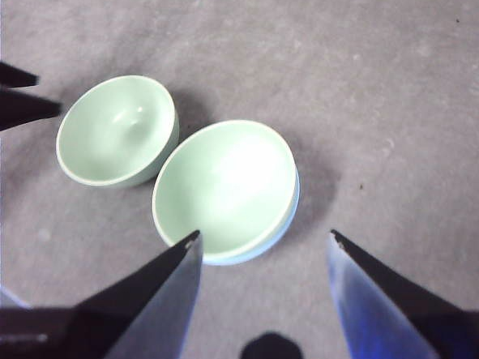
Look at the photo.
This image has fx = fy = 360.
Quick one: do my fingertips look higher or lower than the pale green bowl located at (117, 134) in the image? lower
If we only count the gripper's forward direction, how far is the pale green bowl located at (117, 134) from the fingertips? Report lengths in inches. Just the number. 12.6
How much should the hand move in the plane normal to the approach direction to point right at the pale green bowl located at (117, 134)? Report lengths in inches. 7.1 to the left and 2.0 down
